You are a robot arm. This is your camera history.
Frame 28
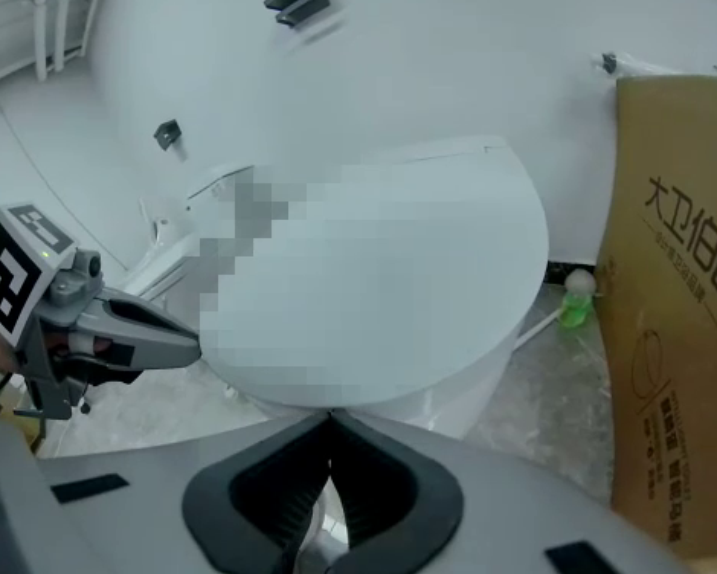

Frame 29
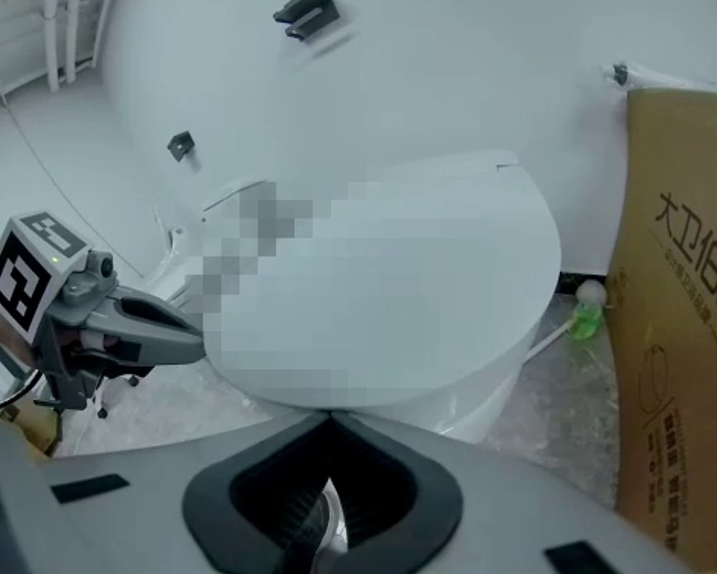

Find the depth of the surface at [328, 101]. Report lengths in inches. about 27.0in
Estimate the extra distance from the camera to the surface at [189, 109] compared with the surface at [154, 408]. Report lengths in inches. about 5.4in
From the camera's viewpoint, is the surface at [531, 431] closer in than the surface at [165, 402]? yes
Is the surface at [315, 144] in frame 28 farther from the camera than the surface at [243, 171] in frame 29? no
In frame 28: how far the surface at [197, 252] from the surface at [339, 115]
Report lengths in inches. about 26.1in
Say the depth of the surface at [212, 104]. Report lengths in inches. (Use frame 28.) about 32.3in
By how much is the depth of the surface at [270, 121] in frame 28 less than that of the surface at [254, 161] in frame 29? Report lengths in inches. 7.7in
